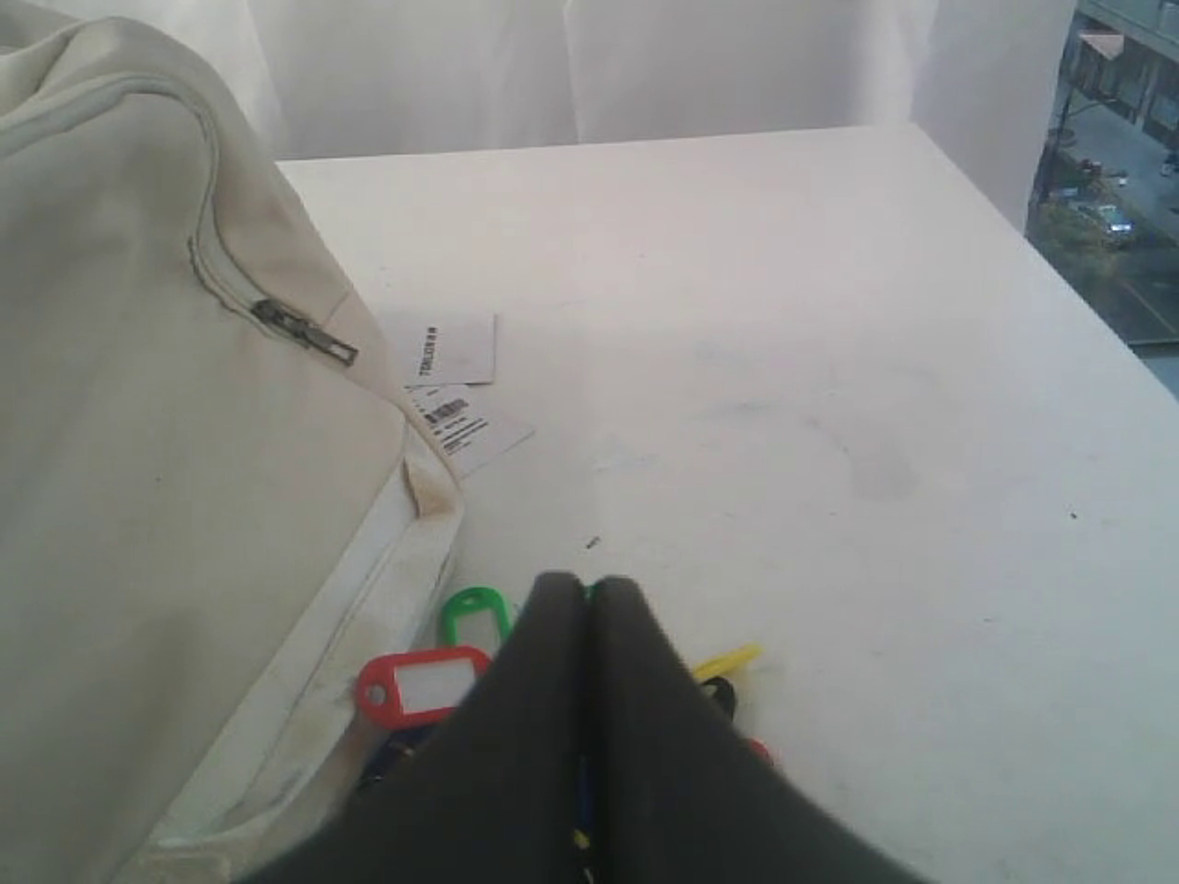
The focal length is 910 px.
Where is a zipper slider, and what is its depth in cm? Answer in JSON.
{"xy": [268, 312], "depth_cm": 35.4}
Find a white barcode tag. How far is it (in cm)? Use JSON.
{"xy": [472, 431], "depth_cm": 42.1}
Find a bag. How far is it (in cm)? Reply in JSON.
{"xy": [231, 507], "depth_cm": 28.7}
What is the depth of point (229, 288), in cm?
34.3
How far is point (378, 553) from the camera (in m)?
0.31
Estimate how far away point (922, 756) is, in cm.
27.5
